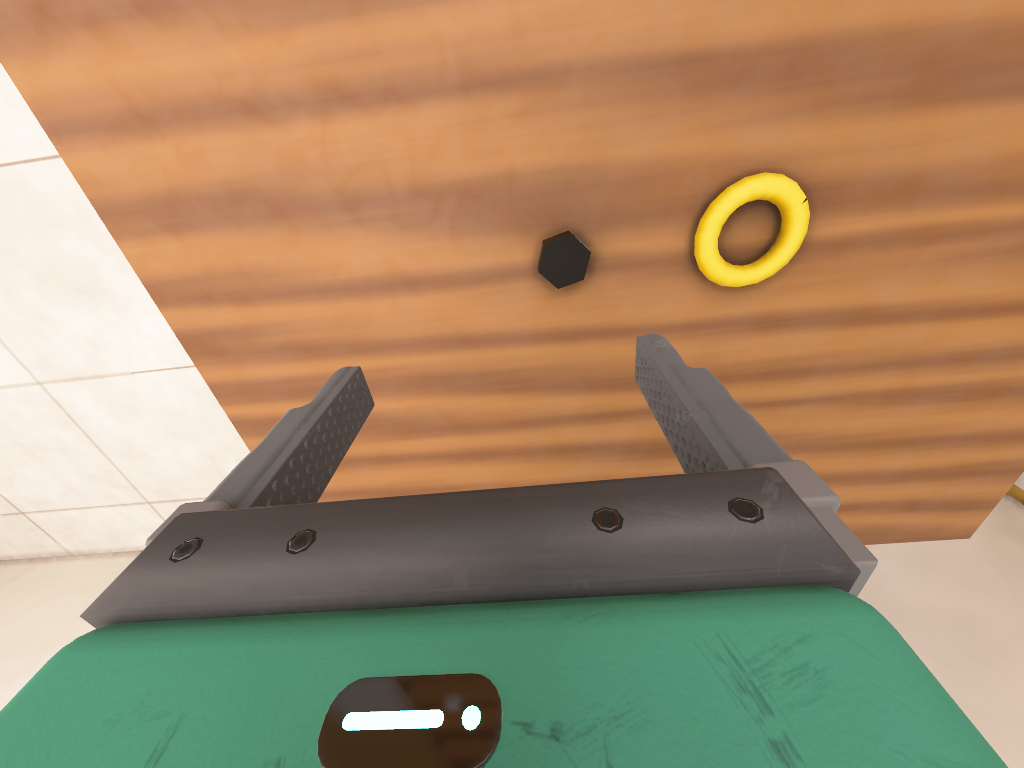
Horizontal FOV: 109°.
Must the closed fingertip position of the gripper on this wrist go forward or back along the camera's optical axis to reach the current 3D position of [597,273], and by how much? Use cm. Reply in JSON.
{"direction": "forward", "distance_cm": 13.2}

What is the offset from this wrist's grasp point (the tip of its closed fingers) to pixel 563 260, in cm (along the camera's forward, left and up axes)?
(11.5, -4.3, 8.4)

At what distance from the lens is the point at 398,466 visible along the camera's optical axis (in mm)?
391

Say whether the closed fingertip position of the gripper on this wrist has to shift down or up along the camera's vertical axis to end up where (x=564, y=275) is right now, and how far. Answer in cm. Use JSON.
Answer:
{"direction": "up", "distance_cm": 7.5}

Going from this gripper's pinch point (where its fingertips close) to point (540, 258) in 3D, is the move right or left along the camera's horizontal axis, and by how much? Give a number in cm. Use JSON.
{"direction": "right", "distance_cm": 2.7}

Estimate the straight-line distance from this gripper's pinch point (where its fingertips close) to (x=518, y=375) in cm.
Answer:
18.0

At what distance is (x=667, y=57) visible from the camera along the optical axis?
0.219 m

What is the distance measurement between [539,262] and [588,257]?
0.116 feet

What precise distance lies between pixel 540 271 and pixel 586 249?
36 millimetres

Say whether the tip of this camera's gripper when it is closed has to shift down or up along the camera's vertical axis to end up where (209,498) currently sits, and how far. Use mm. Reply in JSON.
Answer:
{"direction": "down", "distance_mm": 34}

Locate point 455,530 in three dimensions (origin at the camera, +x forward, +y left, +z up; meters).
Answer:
(0.060, 0.009, -0.024)

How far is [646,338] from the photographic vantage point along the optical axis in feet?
0.458

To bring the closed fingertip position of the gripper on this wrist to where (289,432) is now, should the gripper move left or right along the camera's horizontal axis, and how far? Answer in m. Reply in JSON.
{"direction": "left", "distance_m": 0.062}

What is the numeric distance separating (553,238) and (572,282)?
0.112 feet

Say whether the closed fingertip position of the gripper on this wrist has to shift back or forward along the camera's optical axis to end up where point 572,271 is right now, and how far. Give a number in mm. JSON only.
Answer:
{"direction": "forward", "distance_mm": 119}

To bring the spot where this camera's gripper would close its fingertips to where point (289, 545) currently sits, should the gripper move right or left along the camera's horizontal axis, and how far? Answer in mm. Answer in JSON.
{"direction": "left", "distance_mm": 31}

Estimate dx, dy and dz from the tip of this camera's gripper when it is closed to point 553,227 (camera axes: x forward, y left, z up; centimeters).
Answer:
(11.5, -3.6, 10.9)

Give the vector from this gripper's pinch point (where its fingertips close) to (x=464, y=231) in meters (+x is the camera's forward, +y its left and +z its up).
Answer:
(0.117, 0.029, 0.107)

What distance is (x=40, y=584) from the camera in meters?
1.650

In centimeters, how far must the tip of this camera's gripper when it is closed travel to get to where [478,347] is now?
16.9
